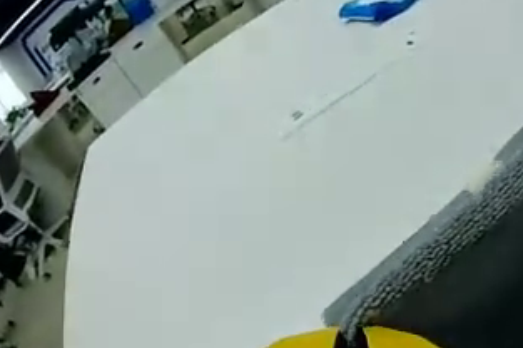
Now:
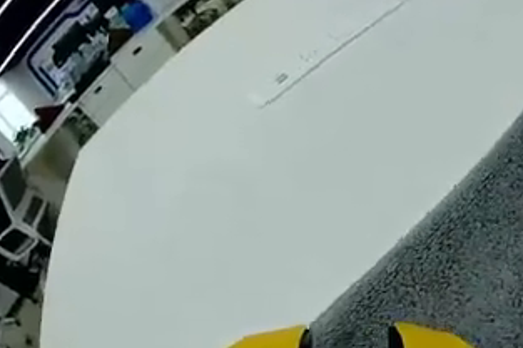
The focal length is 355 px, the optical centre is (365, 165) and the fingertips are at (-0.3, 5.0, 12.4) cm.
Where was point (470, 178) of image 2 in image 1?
[454, 204]
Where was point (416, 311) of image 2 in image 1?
[401, 315]
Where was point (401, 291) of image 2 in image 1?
[390, 298]
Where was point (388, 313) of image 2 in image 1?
[375, 317]
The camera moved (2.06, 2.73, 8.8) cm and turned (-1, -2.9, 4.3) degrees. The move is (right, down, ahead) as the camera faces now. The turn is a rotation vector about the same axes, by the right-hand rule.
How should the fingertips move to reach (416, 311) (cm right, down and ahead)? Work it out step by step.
Same point in image 1: (401, 315)
Lens distortion: too large to triangulate
Depth by eye ~ 14.9 cm
Right of the camera ~ 2.3 cm
Down from the camera ~ 6.6 cm
Offset = (right, down, depth) - fingertips = (2.3, 6.6, 14.9) - (-0.3, 5.0, 12.4) = (2.6, 1.6, 2.5) cm
Between the fingers? no
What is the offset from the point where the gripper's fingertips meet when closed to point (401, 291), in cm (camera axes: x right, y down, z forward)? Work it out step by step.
Same point in image 1: (390, 298)
Lens distortion: small
Without the rotation = (390, 298) rotated by (1, 2.9, -4.3) degrees = (418, 289)
Parallax in x = 418 - 401 = 17 px
Pixels from centre = 418 - 365 = 53 px
Depth = (focal length * move right - pixels from centre * move ahead) / parallax = (355 * 2.06 - 53 * 8.8) / 17 = (731.3 - 466.4) / 17 = 264.9 / 17 = 15.6 cm
Right of the camera ~ 1.7 cm
Down from the camera ~ 5.8 cm
Offset = (right, down, depth) - fingertips = (1.7, 5.8, 15.6) - (-0.3, 5.0, 12.4) = (2.0, 0.8, 3.2) cm
Between the fingers? no
